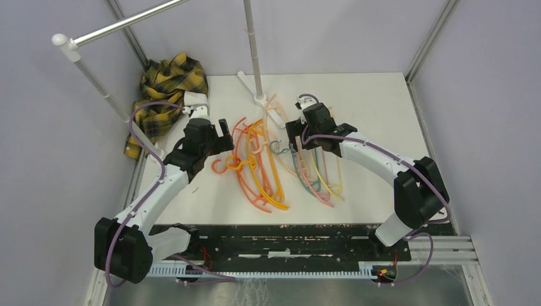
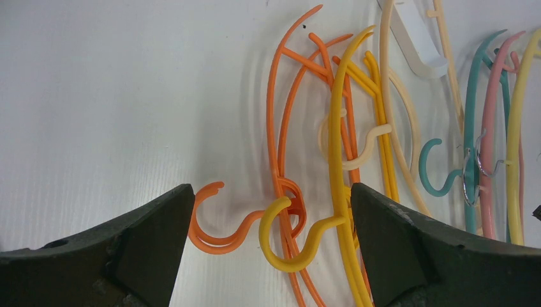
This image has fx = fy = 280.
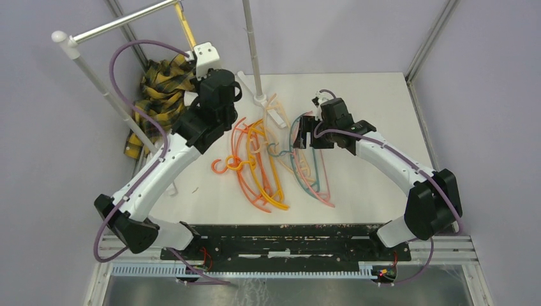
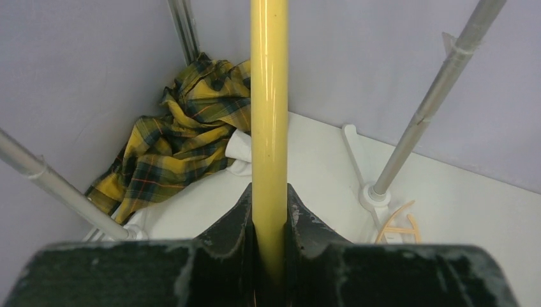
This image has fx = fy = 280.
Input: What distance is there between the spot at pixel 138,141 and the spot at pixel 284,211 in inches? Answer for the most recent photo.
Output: ~20.5 in
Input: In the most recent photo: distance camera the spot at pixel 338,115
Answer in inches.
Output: The depth is 25.9 in.
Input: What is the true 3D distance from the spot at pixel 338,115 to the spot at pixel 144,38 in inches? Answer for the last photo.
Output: Around 17.5 in, point to point.
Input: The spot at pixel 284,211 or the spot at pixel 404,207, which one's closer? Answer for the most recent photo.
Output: Looks like the spot at pixel 284,211.
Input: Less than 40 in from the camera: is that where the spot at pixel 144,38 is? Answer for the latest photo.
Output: Yes.
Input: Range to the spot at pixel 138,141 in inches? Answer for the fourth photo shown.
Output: It's roughly 21.1 in from the lens.
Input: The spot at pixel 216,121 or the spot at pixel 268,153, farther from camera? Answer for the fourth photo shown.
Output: The spot at pixel 216,121 sits farther back.
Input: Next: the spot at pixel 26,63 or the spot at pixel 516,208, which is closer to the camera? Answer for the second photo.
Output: The spot at pixel 26,63 is closest.
